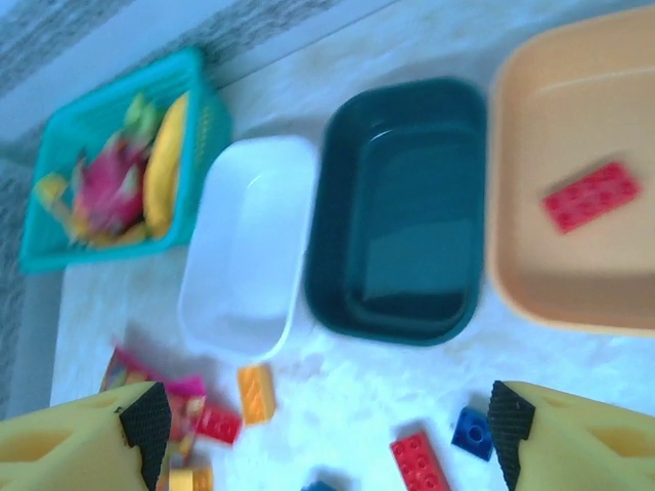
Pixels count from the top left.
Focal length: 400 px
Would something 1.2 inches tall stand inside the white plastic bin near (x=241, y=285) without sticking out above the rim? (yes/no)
yes
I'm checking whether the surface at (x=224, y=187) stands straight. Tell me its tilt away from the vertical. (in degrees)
6°
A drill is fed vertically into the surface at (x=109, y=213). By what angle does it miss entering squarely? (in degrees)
62°
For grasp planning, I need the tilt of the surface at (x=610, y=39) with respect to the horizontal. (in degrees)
82°
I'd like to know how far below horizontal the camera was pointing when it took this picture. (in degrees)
58°
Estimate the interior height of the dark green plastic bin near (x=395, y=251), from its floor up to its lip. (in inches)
2.5 inches
